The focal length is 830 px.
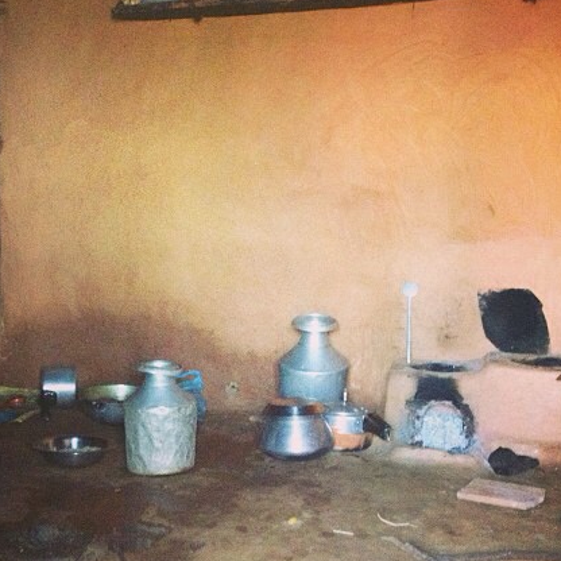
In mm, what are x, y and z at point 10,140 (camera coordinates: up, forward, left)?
(1084, 6323, 2101)

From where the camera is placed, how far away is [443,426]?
16.9ft

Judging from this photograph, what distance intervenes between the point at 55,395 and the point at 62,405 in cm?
26

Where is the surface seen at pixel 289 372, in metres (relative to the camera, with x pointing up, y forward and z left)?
(-0.63, 5.64, -0.06)

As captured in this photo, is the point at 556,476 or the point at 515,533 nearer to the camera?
the point at 515,533

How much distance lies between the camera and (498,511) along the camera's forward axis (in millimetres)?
4430

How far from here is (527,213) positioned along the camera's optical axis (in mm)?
5618

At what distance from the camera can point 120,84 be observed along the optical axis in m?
6.13

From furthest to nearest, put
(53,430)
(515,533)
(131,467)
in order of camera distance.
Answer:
(53,430) > (131,467) > (515,533)

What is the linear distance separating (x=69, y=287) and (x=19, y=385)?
2.93ft

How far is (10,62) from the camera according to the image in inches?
246

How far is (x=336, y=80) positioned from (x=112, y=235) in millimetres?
2050

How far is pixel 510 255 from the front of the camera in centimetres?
567

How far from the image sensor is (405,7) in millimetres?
5637

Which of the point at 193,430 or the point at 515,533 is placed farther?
the point at 193,430

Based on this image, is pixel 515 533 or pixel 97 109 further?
pixel 97 109

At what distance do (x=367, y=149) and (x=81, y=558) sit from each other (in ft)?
11.1

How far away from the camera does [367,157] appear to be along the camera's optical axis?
19.2ft

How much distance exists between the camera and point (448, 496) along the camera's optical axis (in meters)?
4.63

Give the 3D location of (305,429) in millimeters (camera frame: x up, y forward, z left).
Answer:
(-910, 5090, -151)

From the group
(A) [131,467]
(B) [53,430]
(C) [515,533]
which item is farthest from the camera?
(B) [53,430]

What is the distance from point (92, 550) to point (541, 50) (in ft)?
13.6

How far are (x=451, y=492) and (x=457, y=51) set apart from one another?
289 centimetres
